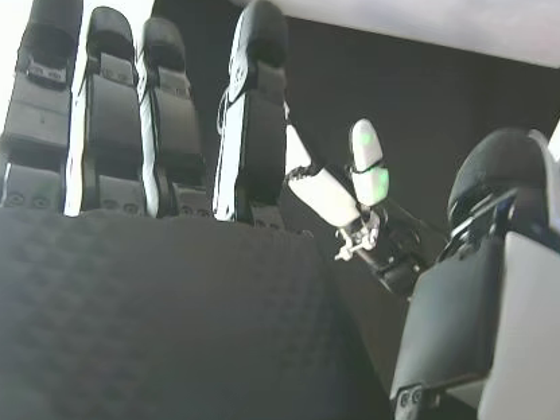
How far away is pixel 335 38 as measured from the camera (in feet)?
3.08

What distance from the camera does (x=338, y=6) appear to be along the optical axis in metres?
0.74

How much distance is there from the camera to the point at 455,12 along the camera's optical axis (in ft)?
2.04

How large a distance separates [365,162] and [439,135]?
0.58 m

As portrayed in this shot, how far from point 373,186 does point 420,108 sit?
0.54m

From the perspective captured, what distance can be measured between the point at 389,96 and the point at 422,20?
30.0 cm

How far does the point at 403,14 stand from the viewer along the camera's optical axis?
2.293 ft

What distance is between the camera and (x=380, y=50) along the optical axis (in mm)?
967

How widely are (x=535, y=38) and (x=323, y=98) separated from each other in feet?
1.39

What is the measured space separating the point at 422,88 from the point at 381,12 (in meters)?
0.34

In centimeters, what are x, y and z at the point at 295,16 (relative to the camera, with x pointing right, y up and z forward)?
(3.1, 39.3, 90.9)

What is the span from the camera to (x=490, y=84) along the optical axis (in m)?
1.06

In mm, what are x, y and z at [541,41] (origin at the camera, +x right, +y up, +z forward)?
(370, 239, 638)

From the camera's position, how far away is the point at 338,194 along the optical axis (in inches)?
22.89

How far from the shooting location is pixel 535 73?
3.560 feet

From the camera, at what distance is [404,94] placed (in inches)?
39.75

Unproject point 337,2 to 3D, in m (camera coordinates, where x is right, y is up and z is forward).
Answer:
(0.091, 0.334, 0.718)
